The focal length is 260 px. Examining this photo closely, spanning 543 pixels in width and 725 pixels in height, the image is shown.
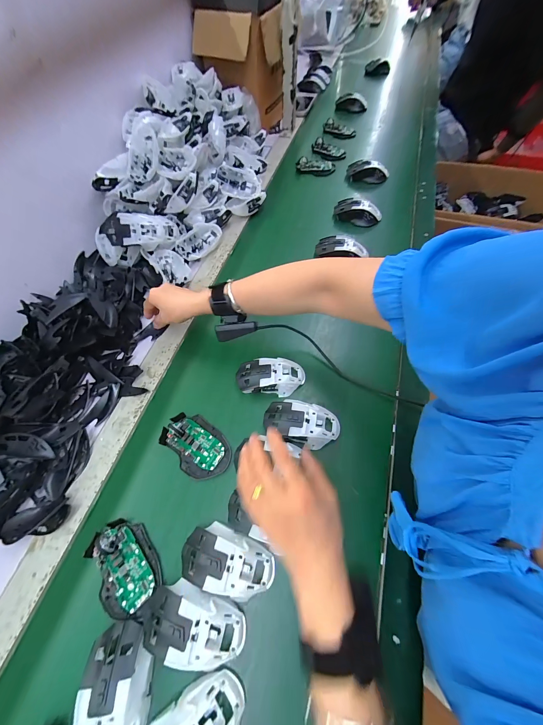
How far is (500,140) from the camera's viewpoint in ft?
3.235

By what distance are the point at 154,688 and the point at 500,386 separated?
47.8cm

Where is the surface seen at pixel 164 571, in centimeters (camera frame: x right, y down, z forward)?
(-13.7, 26.7, 33.3)

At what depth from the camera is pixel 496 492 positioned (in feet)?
0.618

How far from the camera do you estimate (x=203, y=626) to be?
0.288 metres

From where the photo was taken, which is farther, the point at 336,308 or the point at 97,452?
the point at 97,452

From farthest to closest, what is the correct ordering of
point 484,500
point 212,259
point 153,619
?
point 212,259
point 153,619
point 484,500

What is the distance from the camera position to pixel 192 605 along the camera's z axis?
0.300m

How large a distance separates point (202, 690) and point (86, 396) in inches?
16.55

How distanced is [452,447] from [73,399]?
0.554 metres

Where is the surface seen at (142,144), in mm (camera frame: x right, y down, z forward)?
(-281, -475, 568)

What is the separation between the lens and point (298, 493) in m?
0.253

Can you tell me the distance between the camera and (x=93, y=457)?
410 millimetres

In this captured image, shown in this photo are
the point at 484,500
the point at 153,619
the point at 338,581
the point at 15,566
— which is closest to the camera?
the point at 484,500

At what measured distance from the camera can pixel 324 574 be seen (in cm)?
23.2

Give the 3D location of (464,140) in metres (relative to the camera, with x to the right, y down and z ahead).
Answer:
(0.770, -0.887, 1.041)

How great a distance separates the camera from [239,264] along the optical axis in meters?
0.653

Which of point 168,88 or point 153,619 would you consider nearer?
point 153,619

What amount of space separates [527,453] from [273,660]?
408 mm

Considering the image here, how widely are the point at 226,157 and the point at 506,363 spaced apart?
2.845 feet

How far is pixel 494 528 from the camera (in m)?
0.189

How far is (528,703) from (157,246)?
29.73 inches

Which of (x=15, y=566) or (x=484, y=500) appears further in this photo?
(x=15, y=566)
